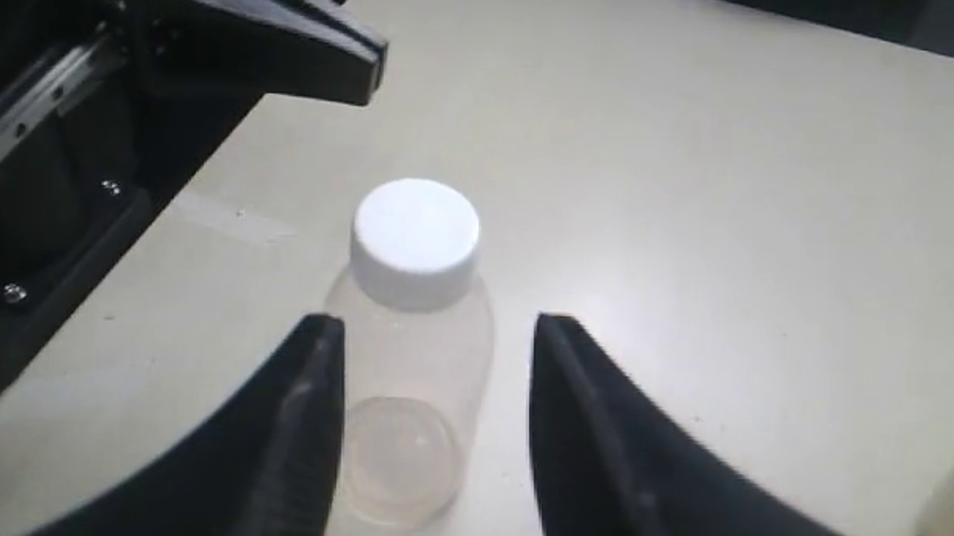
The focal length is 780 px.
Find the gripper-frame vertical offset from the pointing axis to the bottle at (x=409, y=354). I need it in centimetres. It's 6.7 cm down.
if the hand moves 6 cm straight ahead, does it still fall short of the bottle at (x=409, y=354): yep
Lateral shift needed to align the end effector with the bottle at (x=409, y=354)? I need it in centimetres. Around 1.0 cm left.
